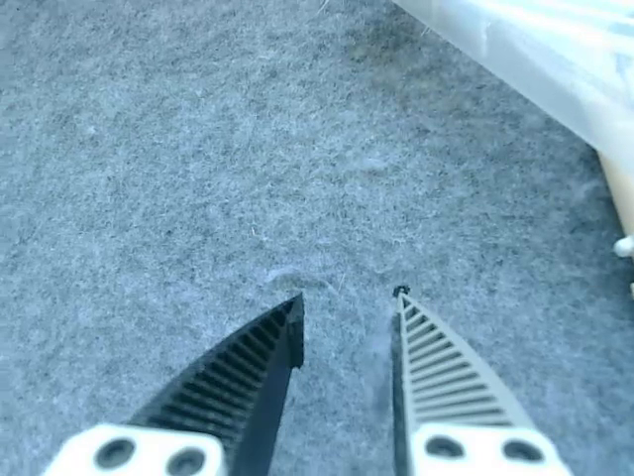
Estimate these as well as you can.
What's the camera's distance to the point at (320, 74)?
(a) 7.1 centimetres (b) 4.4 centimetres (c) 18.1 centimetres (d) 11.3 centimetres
c
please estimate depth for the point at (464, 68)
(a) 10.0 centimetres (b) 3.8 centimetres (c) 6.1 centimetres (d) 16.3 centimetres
d
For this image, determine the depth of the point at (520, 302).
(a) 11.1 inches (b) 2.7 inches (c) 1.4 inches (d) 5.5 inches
d
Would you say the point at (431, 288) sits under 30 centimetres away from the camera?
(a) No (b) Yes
b
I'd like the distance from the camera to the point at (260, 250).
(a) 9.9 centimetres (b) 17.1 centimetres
b
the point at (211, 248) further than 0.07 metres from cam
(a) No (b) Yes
b
